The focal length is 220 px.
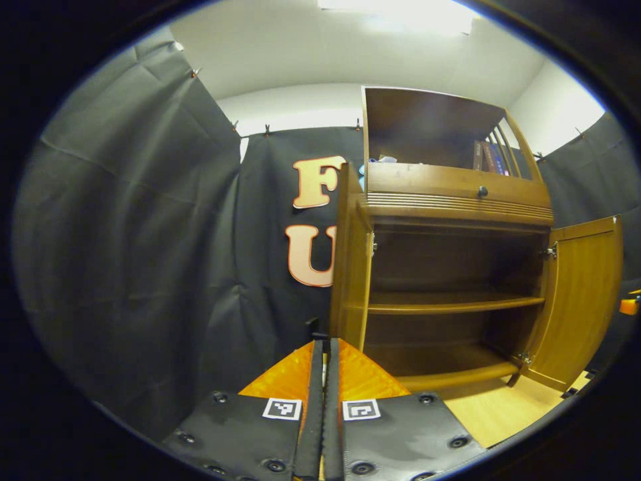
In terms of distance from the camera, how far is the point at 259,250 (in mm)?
1079

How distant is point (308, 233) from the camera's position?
1.01 metres

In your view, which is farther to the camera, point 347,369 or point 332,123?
point 332,123

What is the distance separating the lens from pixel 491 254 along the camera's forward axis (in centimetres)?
69.2

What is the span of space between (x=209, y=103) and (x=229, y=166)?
16.65 inches

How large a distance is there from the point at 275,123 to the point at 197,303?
1341 millimetres

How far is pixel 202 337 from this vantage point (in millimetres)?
764

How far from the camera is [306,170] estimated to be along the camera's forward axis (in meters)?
1.07

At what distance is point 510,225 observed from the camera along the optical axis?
0.40 meters

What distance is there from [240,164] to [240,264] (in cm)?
68.0

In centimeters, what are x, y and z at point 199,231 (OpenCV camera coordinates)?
(-52.1, -4.6, 81.8)

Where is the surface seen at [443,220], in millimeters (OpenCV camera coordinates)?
(290, -55, 446)

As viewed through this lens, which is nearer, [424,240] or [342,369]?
[342,369]

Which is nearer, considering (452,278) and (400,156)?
(452,278)

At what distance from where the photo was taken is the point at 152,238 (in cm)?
55.5

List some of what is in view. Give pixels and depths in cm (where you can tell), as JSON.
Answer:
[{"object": "pale wooden tabletop", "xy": [503, 411]}, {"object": "small dark knob", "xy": [482, 191], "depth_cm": 40.6}, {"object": "bottom board", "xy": [457, 361], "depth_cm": 54.0}]

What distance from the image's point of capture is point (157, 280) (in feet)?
1.87

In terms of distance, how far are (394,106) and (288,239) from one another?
858 mm
